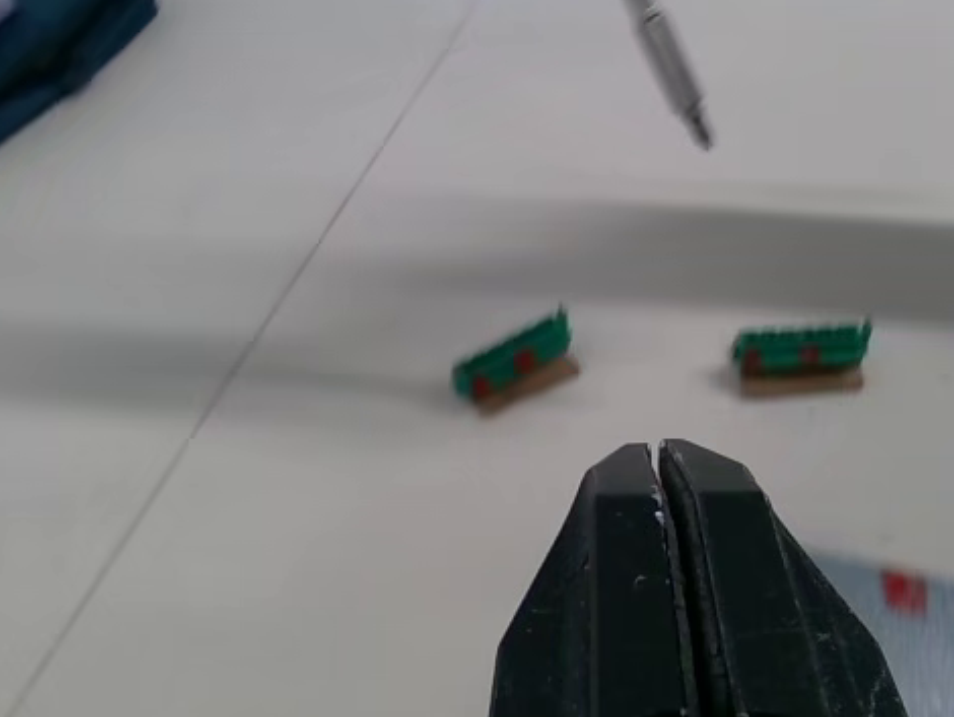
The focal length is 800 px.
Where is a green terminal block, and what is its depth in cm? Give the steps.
Pixel: (500, 366)
Opposite edges: (455, 390), (569, 328)
Apparent span = √((569 − 455)² + (390 − 328)²) = 130 px
Actual span ≈ 4.7 cm
Distance = focal length × actual span / apparent span = 800 × 4.7 / 130 = 28.9 cm
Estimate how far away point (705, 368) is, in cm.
29.7
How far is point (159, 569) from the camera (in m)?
0.26
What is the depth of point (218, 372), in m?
0.32
